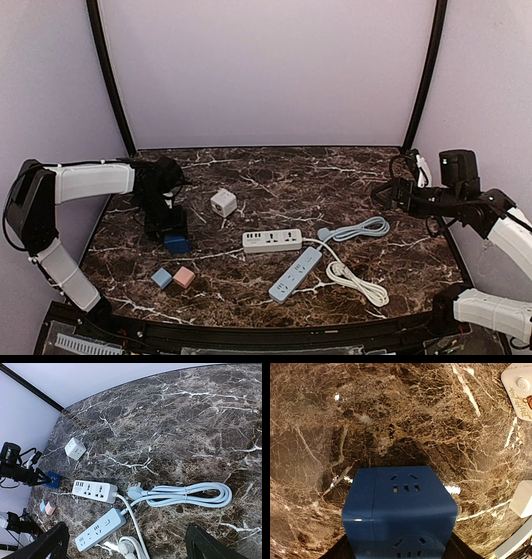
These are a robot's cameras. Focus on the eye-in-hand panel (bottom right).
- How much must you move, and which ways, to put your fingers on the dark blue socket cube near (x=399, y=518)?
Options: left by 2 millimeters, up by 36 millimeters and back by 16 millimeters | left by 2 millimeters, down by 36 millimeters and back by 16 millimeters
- left by 2 millimeters, up by 36 millimeters and back by 16 millimeters
